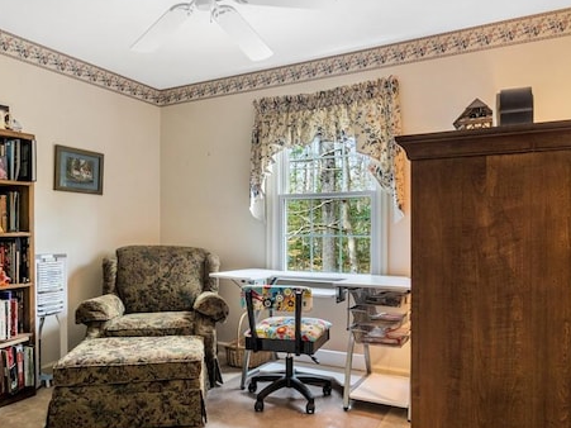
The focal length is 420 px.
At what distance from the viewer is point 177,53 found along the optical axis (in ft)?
10.9

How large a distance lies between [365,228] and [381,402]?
4.26 ft

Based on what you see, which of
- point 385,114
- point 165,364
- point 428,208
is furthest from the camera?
point 385,114

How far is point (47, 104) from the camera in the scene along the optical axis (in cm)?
332

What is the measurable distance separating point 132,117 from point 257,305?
248cm

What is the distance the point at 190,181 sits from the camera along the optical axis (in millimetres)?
4122

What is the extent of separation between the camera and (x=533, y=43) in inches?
107

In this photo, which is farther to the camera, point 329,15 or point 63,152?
point 63,152

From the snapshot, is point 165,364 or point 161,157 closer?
point 165,364

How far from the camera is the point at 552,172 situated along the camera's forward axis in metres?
0.98

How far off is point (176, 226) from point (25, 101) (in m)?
1.63

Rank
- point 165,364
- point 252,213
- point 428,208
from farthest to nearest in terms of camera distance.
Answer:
1. point 252,213
2. point 165,364
3. point 428,208

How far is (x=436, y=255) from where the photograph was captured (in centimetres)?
110

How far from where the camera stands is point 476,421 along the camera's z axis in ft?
3.40

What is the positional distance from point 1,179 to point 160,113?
6.06ft

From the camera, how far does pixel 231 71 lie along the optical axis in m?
3.73

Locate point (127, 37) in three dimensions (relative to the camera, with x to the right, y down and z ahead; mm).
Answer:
(-1136, -1270, 3067)

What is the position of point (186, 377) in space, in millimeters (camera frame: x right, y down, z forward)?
(-557, 929, 2352)

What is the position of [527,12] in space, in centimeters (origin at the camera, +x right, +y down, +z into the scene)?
(155, -129, 264)

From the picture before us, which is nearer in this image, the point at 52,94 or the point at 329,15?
the point at 329,15

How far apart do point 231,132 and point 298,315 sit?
6.72 ft

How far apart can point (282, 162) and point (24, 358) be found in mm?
2390

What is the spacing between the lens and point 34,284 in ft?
9.49
